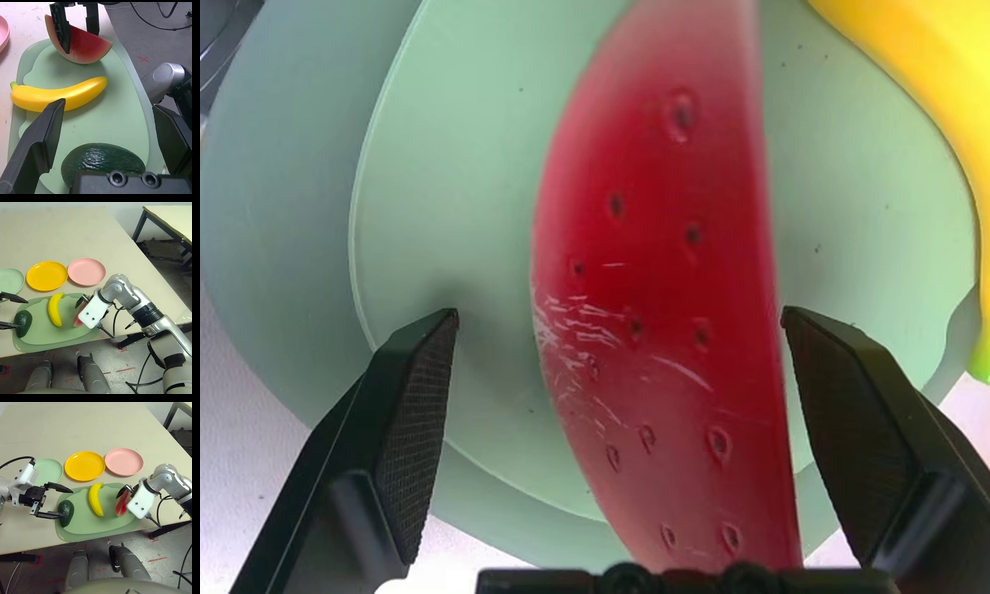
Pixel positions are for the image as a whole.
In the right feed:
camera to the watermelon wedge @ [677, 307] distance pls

3.8 inches

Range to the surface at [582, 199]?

4.3 inches

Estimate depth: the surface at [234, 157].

4.4 inches

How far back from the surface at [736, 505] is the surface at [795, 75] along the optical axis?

1.7 inches

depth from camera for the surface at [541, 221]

5.0 inches

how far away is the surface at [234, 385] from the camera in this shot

4.8 inches

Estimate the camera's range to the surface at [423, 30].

4.5 inches

